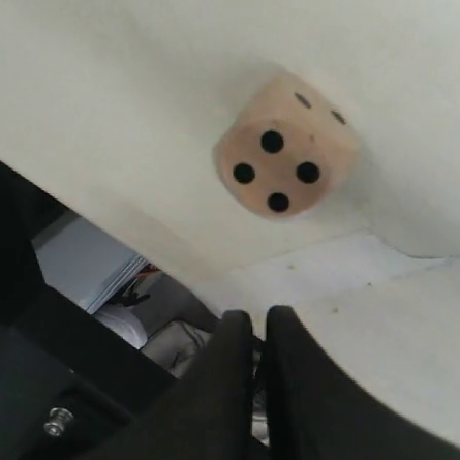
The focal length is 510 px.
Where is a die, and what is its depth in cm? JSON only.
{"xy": [285, 152], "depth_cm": 13.0}
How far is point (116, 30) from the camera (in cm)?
15.0
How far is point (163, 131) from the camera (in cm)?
16.3
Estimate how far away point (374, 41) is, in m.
0.137
